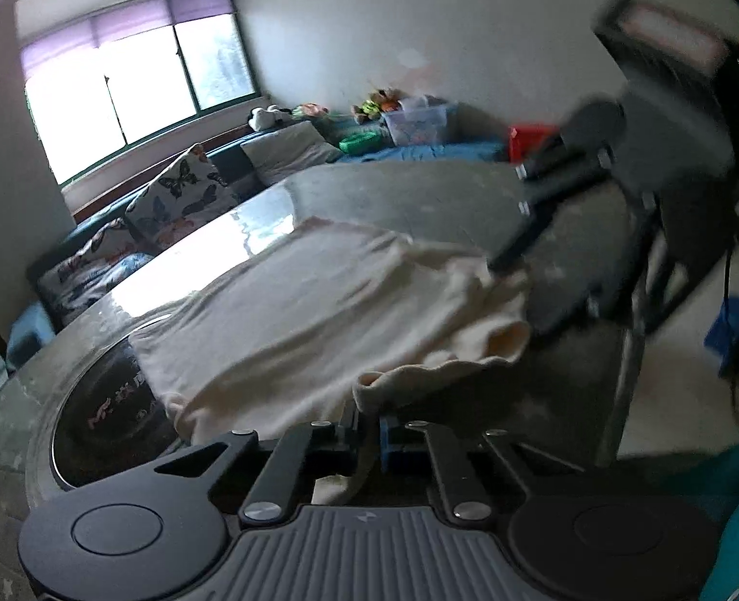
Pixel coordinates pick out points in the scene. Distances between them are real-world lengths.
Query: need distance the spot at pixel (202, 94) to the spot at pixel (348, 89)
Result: ~1.31 meters
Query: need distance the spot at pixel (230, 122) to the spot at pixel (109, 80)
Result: ~1.19 meters
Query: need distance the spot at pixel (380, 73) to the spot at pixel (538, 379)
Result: ~2.59 meters
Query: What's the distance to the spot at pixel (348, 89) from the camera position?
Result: ~2.40 meters
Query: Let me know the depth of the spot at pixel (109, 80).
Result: ~1.83 meters
